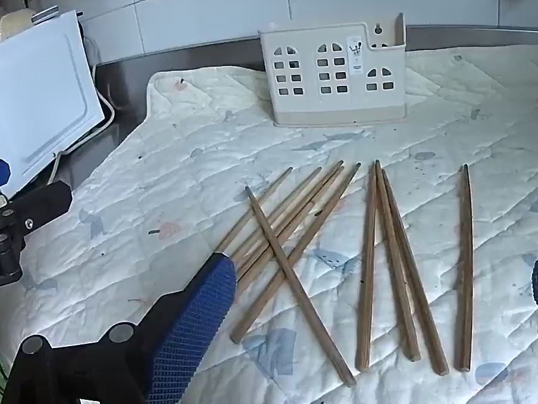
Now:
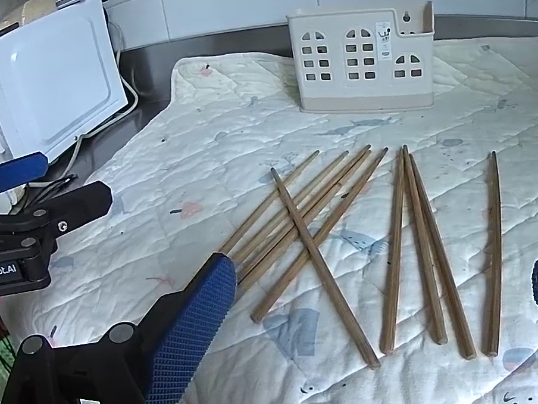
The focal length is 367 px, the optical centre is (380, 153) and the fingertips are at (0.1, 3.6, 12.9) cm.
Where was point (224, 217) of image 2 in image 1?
[201, 237]
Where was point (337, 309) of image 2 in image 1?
[313, 329]
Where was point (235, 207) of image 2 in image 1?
[211, 227]
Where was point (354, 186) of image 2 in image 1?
[327, 203]
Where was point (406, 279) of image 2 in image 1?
[379, 297]
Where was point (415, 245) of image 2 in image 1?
[388, 263]
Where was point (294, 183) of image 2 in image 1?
[268, 201]
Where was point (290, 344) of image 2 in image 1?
[269, 363]
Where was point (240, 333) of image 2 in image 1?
[221, 354]
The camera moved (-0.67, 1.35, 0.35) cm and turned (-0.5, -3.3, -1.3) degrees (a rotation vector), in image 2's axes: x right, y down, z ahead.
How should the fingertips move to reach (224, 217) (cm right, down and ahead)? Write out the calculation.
In image 1: (201, 237)
Lens distortion: too large to triangulate
Estimated depth ≈ 32.5 cm
Right of the camera ≈ -14.9 cm
Down from the camera ≈ 6.1 cm
From the fingertips = (right, down, depth) − fingertips = (-14.9, 6.1, 32.5) − (0.1, 3.6, 12.9) = (-15.0, 2.5, 19.6) cm
Between the fingers? no
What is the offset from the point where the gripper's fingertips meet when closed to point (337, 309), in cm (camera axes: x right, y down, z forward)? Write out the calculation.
In image 1: (313, 329)
Lens distortion: too large to triangulate
Estimated depth ≈ 23.3 cm
Right of the camera ≈ -3.0 cm
Down from the camera ≈ 10.6 cm
From the fingertips = (right, down, depth) − fingertips = (-3.0, 10.6, 23.3) − (0.1, 3.6, 12.9) = (-3.1, 7.0, 10.4) cm
Between the fingers? no
